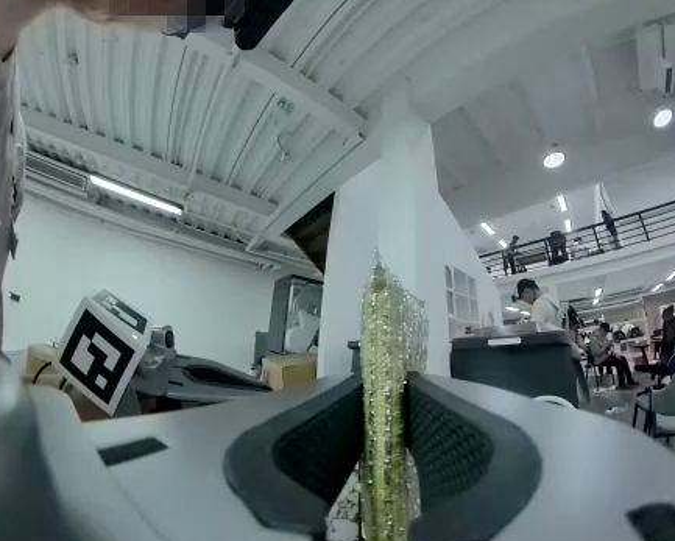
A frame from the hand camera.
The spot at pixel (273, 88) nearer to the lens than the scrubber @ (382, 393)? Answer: Nope.
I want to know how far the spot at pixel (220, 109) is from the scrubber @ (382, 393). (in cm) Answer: 234.3 cm.
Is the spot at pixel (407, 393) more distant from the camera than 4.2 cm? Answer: Yep.
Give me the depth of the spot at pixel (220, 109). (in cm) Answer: 169.4 cm.
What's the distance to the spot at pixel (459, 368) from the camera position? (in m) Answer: 0.899 m.
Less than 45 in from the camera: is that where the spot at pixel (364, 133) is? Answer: Nope.
